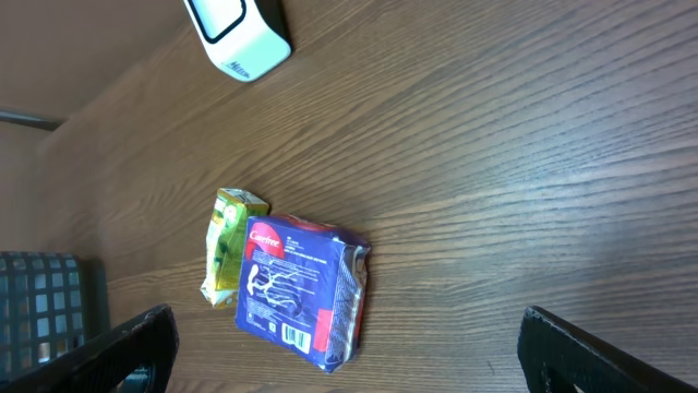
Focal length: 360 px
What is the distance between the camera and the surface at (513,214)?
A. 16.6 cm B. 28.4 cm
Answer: B
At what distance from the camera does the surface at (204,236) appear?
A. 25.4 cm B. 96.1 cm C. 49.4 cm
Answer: C
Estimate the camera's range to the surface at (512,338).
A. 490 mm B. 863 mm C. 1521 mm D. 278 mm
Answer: D
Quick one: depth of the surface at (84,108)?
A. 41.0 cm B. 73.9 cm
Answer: B
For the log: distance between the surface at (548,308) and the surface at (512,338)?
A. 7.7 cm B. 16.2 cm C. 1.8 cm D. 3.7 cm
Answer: D
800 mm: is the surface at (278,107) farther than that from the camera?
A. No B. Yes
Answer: A
